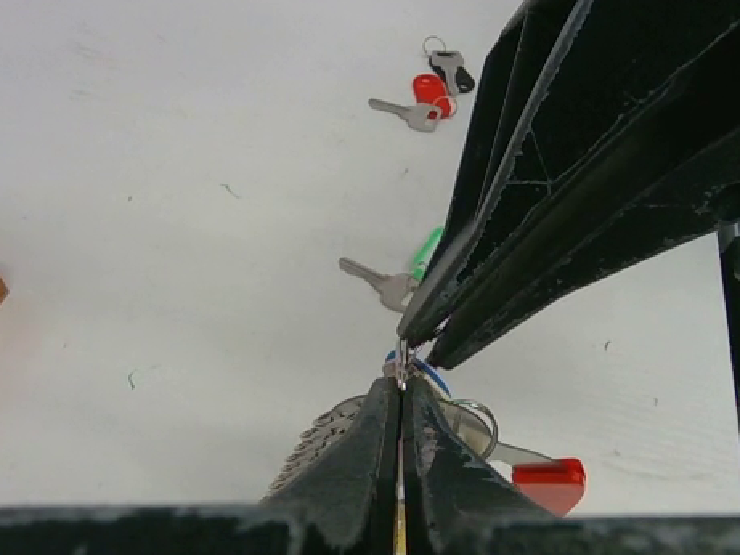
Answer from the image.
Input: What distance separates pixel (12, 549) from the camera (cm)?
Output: 3.3 cm, roughly.
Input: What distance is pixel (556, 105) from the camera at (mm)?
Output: Roughly 101 mm.
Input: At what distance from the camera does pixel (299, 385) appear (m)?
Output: Pixel (299, 385) sits about 0.312 m away.
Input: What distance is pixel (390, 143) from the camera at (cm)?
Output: Close to 42.6 cm.
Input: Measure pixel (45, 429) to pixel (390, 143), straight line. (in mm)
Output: It comes to 264 mm.
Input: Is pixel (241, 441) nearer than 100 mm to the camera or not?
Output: No.
